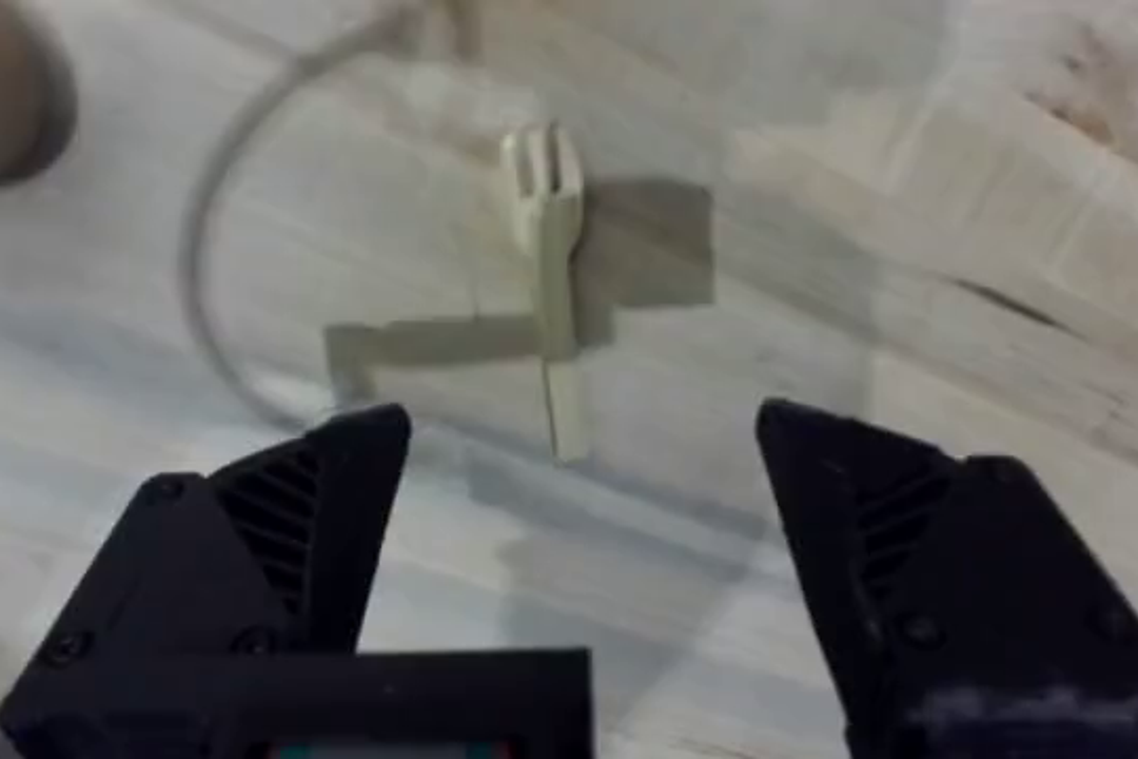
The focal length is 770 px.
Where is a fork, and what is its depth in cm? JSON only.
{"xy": [540, 159], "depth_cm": 23.3}
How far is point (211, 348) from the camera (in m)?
0.247
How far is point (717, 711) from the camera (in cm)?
33.7
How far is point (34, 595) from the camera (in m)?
0.275
